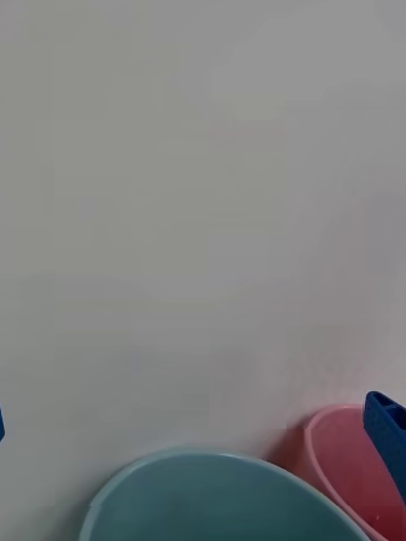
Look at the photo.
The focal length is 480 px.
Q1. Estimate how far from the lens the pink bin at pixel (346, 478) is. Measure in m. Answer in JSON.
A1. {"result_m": 0.416}

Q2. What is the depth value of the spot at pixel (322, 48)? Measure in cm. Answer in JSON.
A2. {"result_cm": 24.3}

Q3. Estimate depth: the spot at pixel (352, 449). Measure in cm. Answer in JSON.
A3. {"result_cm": 40.8}

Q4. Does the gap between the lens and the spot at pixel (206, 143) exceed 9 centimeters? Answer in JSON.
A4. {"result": true}

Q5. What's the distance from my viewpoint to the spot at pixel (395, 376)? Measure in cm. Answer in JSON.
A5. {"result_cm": 44.4}

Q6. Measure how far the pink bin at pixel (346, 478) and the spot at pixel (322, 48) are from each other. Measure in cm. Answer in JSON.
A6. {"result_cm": 34.9}

